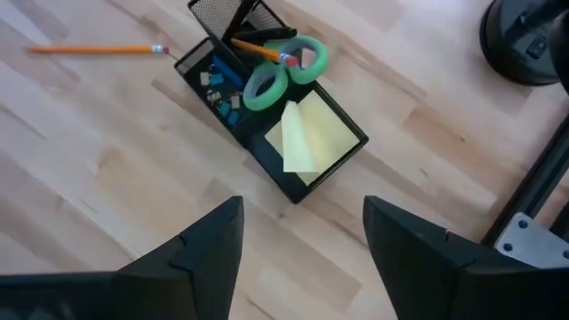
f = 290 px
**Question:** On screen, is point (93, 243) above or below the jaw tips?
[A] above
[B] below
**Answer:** B

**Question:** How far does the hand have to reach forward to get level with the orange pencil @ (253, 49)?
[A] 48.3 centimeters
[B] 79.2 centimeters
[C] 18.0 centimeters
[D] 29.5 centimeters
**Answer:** C

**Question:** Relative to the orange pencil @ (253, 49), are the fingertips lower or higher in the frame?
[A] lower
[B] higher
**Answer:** A

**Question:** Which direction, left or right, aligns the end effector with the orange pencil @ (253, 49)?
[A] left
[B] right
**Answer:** A

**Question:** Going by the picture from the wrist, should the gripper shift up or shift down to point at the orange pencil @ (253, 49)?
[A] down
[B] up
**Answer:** B

